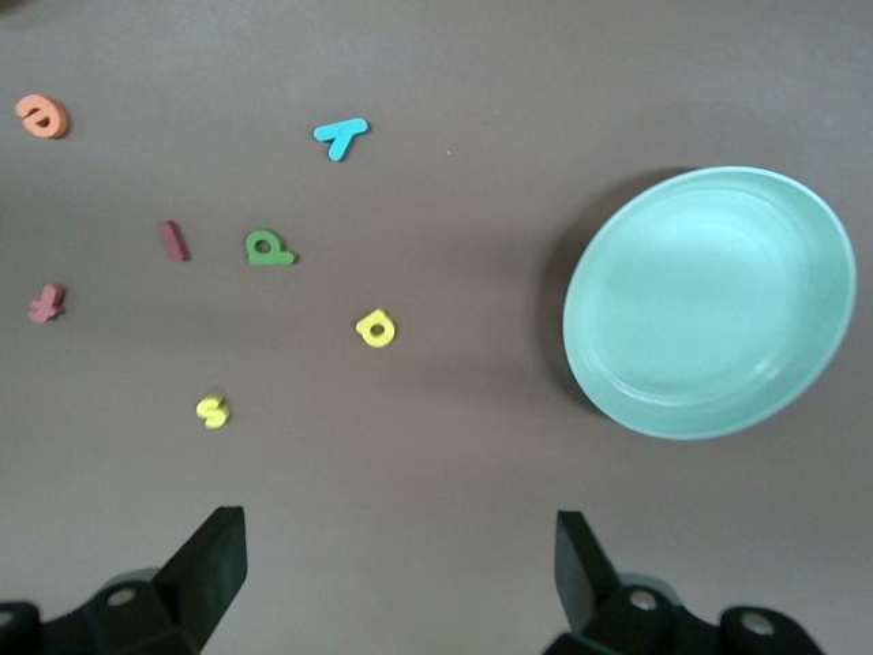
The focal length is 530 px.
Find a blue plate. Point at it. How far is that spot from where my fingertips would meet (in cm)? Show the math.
Where the fingertips would meet: at (405, 521), depth ≈ 16.4 cm
Blue plate: at (711, 296), depth ≈ 38.1 cm
Forward = object depth - fingertip depth = 38.1 - 16.4 = 21.7 cm
Right of the fingertips ≈ 20.8 cm
Down from the fingertips ≈ -8.4 cm
Straight-line distance = √(forward² + right² + down²) = √(21.7² + 20.8² + (-8.4)²) = 31.2 cm
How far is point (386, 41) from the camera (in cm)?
33.0
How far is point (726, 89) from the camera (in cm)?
33.7
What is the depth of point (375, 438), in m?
0.432
